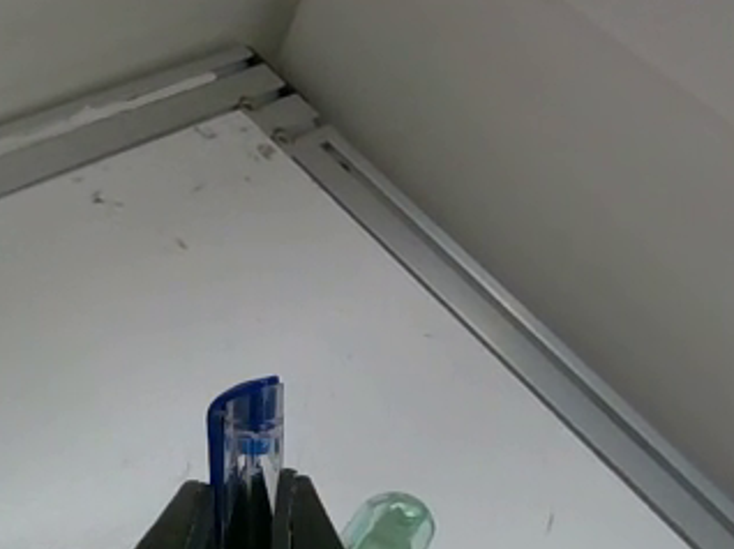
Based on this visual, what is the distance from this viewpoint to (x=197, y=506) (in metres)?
0.12

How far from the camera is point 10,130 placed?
0.45 metres

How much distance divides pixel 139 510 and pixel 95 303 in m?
0.10

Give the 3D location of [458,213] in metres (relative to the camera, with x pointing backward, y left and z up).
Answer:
(-0.533, -0.050, 0.033)

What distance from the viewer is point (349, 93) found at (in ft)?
1.82

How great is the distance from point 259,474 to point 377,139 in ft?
1.41

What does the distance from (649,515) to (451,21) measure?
26.5cm

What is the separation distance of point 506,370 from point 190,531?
35.1 cm

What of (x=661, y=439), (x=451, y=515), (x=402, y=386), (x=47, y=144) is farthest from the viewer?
(x=661, y=439)

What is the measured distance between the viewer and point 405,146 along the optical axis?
541 mm

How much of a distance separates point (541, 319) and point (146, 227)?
22.4 cm

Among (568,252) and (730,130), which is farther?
(568,252)

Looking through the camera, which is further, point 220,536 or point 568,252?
point 568,252

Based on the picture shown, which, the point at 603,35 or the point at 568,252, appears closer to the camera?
the point at 603,35

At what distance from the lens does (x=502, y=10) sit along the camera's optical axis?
1.544 ft

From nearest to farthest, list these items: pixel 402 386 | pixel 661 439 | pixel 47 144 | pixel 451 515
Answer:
pixel 451 515, pixel 402 386, pixel 47 144, pixel 661 439

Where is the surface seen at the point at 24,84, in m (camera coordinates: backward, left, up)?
(-0.452, 0.171, 0.094)

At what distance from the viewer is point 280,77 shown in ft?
1.89

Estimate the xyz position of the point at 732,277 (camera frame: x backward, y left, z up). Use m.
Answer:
(-0.444, -0.170, -0.003)

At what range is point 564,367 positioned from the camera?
492mm

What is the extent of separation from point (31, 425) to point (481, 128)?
0.28 m

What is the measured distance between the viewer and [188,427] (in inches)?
14.28

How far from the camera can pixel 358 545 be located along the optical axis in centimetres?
23.6
